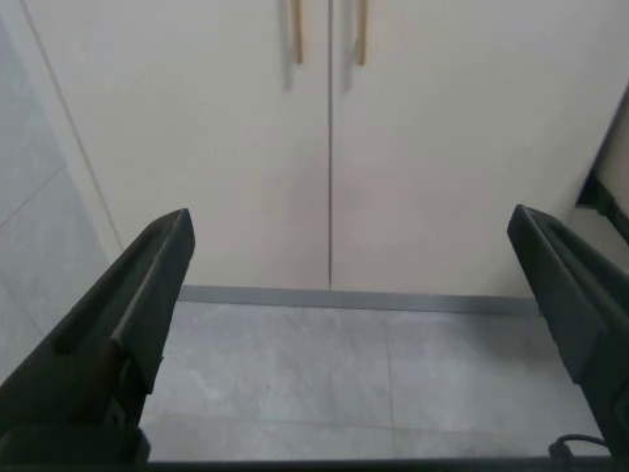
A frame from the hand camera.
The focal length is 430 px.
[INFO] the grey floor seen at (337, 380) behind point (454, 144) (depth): 0.231 m
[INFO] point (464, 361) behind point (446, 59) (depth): 0.334 m
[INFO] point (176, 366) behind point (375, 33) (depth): 0.378 m
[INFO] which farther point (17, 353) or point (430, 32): Point (17, 353)
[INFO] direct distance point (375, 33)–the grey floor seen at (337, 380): 0.658 m
